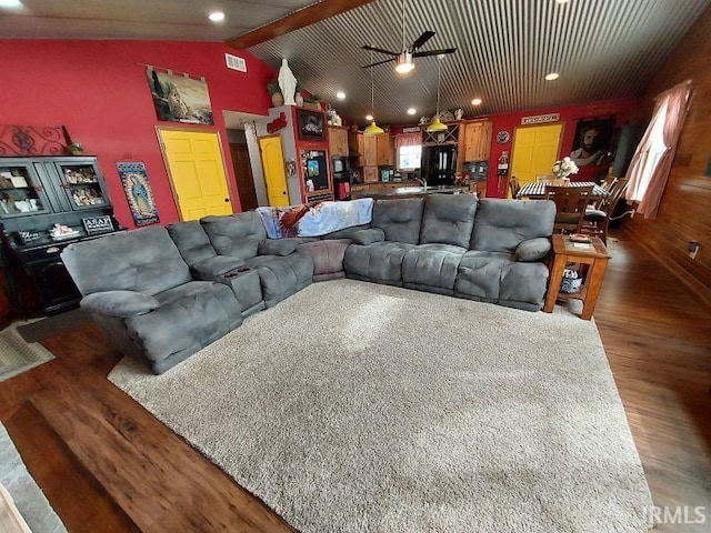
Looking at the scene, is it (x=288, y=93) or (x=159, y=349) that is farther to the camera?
(x=288, y=93)

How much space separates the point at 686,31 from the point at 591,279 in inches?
168

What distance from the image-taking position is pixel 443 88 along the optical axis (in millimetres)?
6121

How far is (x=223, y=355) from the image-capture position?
7.05 ft

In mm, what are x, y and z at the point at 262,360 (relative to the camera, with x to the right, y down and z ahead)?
(-672, 680, 2070)

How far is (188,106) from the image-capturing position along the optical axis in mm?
4320

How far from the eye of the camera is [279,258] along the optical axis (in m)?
3.09

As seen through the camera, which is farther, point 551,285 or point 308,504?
point 551,285

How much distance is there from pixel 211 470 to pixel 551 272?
8.99 feet

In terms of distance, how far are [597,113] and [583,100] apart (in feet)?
1.36

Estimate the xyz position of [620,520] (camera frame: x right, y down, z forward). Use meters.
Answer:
(0.99, 0.95, 1.07)

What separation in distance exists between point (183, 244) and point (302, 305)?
1293mm

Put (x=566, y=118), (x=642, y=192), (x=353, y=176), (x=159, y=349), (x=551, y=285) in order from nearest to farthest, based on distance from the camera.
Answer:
(x=159, y=349), (x=551, y=285), (x=642, y=192), (x=566, y=118), (x=353, y=176)

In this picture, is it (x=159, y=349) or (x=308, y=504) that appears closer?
(x=308, y=504)

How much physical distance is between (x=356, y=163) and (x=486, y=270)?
6909mm

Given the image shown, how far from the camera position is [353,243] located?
3.44 m

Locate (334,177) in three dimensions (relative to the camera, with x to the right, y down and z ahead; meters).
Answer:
(-0.51, -2.23, 7.13)

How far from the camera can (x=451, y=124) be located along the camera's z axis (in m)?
7.41

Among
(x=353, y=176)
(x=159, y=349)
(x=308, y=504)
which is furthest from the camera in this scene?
(x=353, y=176)

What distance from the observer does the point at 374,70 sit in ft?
18.4

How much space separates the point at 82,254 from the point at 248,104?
4.26m

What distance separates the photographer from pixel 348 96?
22.0 feet

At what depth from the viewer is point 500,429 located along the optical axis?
1.45 meters
